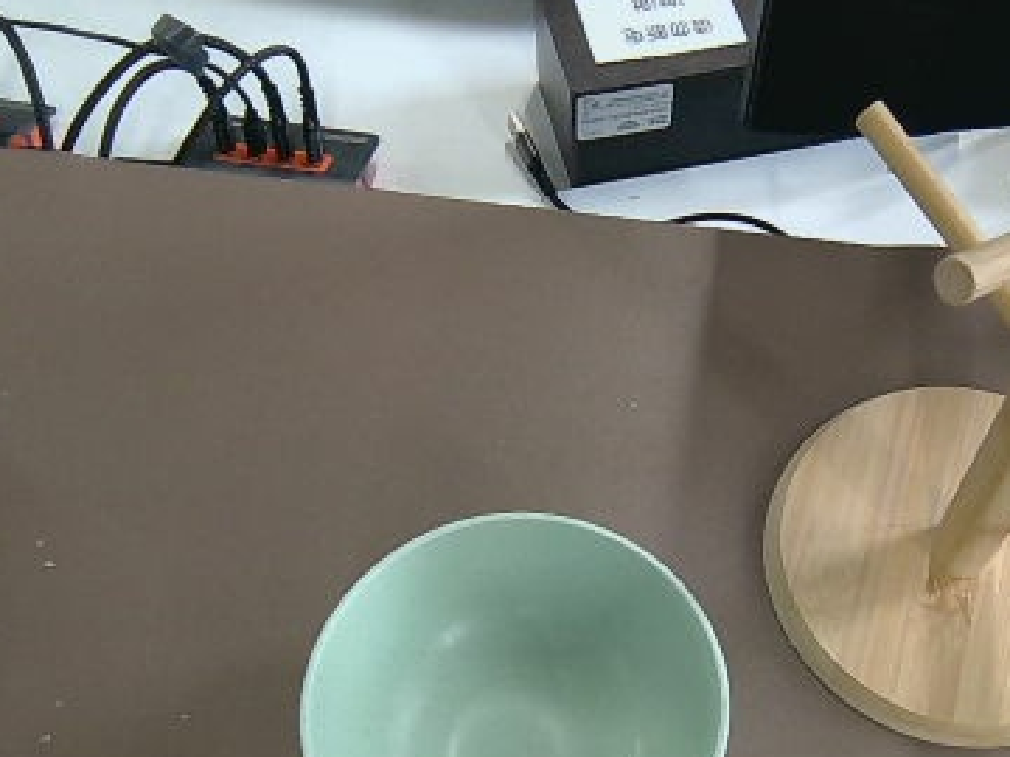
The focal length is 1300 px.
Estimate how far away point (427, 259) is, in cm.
54.9
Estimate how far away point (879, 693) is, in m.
0.47
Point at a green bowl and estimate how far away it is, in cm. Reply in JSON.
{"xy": [512, 713], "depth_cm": 45.3}
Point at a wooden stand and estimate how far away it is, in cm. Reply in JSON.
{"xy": [955, 545], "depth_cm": 46.9}
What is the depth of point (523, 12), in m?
0.75
